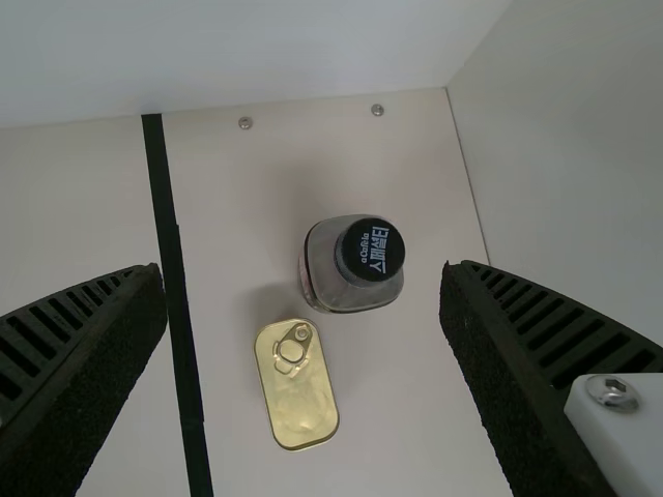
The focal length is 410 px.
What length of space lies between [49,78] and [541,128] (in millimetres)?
395

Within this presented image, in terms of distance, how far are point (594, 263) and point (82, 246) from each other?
0.423m

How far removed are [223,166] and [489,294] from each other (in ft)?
1.131

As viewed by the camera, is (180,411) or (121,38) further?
(180,411)

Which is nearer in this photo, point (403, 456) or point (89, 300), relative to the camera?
point (89, 300)

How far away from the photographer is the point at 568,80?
294 mm

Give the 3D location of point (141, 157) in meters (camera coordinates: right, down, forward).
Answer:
(-0.181, -0.086, 0.385)

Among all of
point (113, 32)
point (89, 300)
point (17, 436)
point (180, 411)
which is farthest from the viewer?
point (180, 411)

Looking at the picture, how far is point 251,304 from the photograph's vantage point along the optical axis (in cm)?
37.6

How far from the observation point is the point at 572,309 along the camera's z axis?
0.275ft

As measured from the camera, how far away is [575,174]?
30.2 centimetres

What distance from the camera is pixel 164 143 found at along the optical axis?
391 millimetres

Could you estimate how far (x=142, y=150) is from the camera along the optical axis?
386mm

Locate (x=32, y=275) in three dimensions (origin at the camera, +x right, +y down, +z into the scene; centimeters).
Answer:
(-26.2, 2.4, 35.2)

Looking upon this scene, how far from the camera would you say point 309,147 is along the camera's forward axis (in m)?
0.413

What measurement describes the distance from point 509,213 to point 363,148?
0.517 feet

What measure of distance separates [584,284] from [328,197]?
0.234 m

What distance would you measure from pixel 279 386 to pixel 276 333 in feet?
0.136

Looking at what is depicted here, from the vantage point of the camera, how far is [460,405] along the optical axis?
390 mm

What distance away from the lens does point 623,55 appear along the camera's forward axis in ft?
0.824

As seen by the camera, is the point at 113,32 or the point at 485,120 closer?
the point at 113,32

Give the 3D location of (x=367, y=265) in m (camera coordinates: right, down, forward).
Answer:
(0.020, 0.010, 0.231)

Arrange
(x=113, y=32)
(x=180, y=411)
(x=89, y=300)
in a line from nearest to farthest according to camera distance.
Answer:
(x=89, y=300) < (x=113, y=32) < (x=180, y=411)
